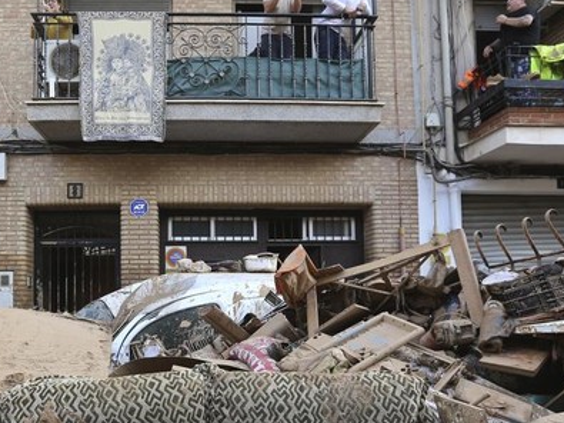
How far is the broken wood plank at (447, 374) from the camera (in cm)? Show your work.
Endpoints: (434, 390), (465, 360)
Actual span ≈ 32.1 cm
Span in the image = √((465 − 434)² + (390 − 360)²) = 43 px
Focal length ≈ 650 px
Distance = focal length × actual span / span in the image = 650 × 32.1 / 43 = 485.2 cm
